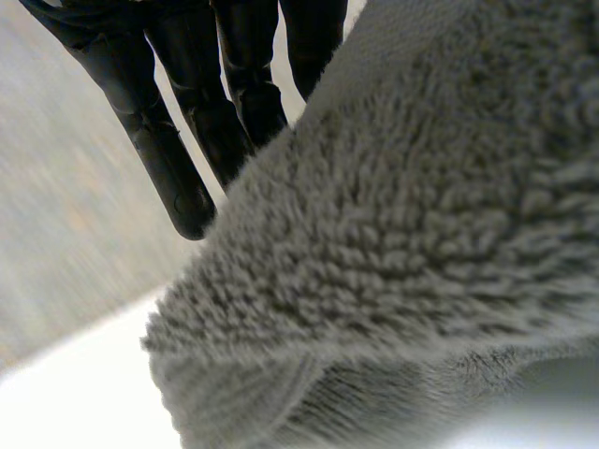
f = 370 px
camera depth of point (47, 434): 12.9 inches
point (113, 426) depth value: 11.8 inches
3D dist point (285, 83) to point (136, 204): 11.9 inches
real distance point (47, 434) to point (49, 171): 12.9 inches
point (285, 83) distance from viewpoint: 23.6 inches
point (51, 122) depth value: 19.0 inches
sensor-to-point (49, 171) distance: 19.3 inches
